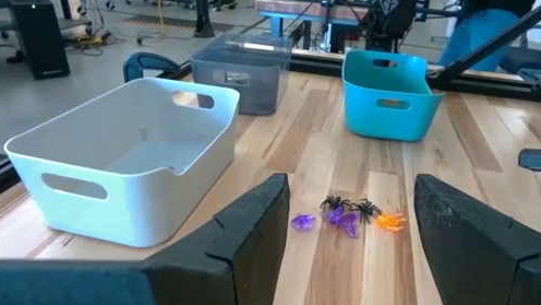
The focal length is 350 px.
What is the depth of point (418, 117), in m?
0.485
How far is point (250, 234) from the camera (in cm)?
6.8
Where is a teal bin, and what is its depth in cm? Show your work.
Pixel: (392, 102)
Edges: (345, 91), (440, 101)
Apparent size = √((440 − 345)² + (101 − 91)²) = 96 px
Actual size ≈ 12.7 cm
Depth = focal length × actual size / apparent size = 350 × 12.7 / 96 = 46.3 cm
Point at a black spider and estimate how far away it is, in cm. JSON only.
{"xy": [365, 208], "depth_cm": 37.2}
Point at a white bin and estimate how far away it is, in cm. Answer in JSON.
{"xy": [120, 164], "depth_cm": 40.5}
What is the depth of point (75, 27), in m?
3.551
